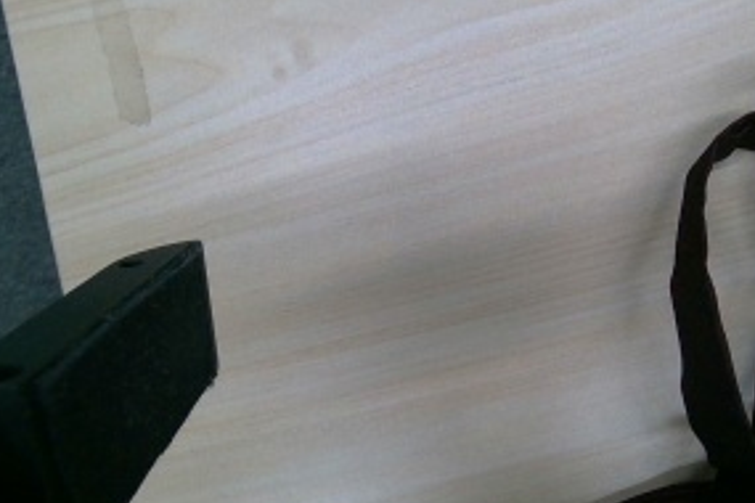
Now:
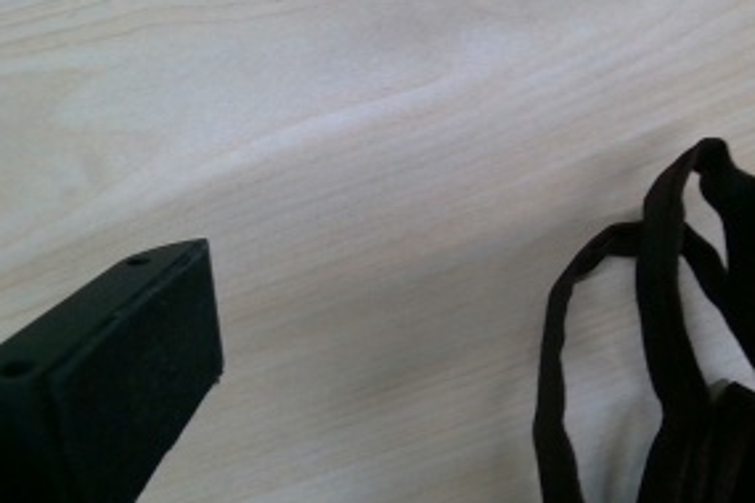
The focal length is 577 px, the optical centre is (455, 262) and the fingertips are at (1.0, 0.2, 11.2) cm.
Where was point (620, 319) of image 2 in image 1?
[749, 205]
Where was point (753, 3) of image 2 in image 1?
out of view
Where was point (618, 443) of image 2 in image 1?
[742, 313]
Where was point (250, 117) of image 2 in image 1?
[432, 16]
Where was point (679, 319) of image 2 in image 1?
out of view
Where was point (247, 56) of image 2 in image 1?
out of view
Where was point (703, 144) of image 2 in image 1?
out of view
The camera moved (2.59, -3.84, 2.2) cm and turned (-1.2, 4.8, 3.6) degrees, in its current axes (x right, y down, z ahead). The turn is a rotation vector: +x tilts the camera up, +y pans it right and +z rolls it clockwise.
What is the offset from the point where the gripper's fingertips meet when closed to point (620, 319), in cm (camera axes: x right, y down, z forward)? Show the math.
In image 1: (749, 205)
Lens distortion: small
With the camera's turn undone = (749, 205) rotated by (1.2, -4.8, -3.6) degrees = (687, 179)
Parallax in y = 179 - 319 = -140 px
Pixels from centre = 179 - 262 = -83 px
Depth = (focal length * move down - pixels from centre * move ahead) / parallax = (577 * (-3.84) - (-83) * 2.2) / (-140) = (-2215.68 - (-182.6)) / (-140) = -2033.08 / (-140) = 14.5 cm
Right of the camera = (x - centre x) * depth / focal length = (620 - 455) * 14.5 / 577 = 4.1 cm
Down from the camera = (y - centre y) * depth / focal length = (319 - 262) * 14.5 / 577 = 1.4 cm
Offset = (right, down, depth) - fingertips = (4.1, 1.4, 14.5) - (1.0, 0.2, 11.2) = (3.1, 1.2, 3.3) cm
Between the fingers? no
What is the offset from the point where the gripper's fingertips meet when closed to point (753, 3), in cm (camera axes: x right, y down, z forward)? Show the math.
In image 1: out of view, so can't triangulate
Depth by eye ~ 15.1 cm
Right of the camera = (x - centre x) * depth / focal length = (753 - 455) * 15.1 / 577 = 7.8 cm
Down from the camera = (y - centre y) * depth / focal length = (3 - 262) * 15.1 / 577 = -6.8 cm
Offset = (right, down, depth) - fingertips = (7.8, -6.8, 15.1) - (1.0, 0.2, 11.2) = (6.8, -7.0, 3.9) cm
Between the fingers? no
